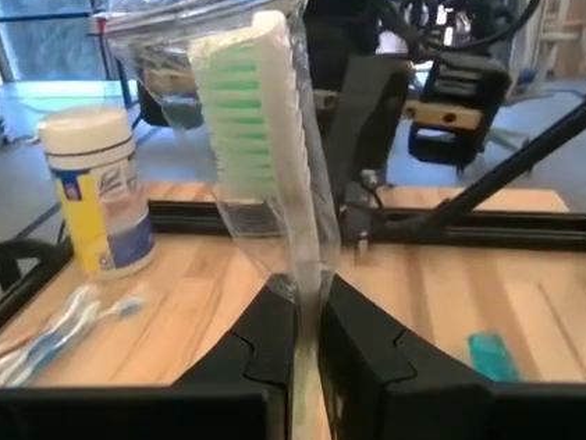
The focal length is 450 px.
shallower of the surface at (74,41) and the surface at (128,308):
the surface at (128,308)
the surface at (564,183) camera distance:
2.6 metres
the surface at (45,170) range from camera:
3.2 metres
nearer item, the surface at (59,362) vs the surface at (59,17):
the surface at (59,362)
